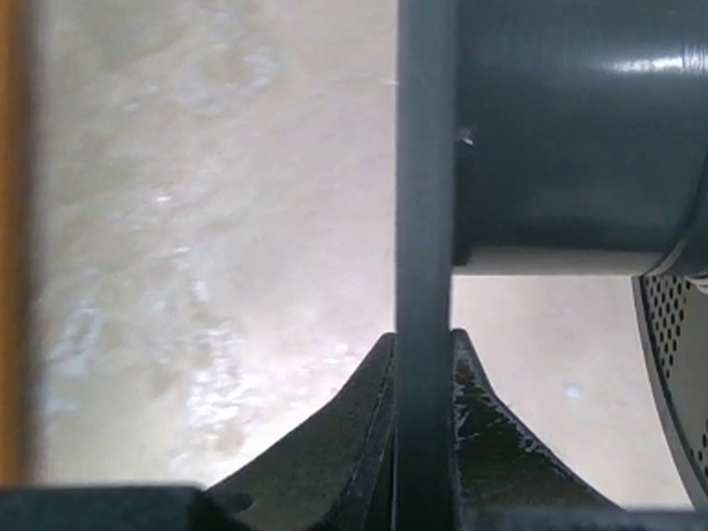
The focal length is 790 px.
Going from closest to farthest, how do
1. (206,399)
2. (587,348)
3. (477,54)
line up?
(477,54) → (587,348) → (206,399)

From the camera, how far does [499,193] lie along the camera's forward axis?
111mm

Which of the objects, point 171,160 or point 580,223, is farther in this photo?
point 171,160

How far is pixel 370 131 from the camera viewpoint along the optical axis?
0.337 metres

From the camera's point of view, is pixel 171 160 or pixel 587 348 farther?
pixel 171 160

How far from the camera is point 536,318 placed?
32.8cm

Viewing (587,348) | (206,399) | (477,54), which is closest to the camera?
(477,54)

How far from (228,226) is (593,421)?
0.571 feet

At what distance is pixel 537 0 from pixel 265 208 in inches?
9.82

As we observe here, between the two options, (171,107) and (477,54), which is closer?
(477,54)

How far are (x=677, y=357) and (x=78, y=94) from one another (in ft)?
0.920

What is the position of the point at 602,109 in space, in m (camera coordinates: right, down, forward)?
(0.034, -0.022, 0.105)

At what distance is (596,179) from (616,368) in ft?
0.769

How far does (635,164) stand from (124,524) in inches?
3.58

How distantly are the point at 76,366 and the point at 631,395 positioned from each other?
23.4cm

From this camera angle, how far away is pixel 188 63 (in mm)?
348

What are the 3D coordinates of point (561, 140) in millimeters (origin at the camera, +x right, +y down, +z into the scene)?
(29, -17, 107)

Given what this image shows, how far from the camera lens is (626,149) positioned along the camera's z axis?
10.6cm

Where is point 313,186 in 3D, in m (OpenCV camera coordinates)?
(-0.016, -0.034, 0.341)

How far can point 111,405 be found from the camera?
353mm

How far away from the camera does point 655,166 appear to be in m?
0.107

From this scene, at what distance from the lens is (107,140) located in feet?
1.159

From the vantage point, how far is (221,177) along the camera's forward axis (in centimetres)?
34.6
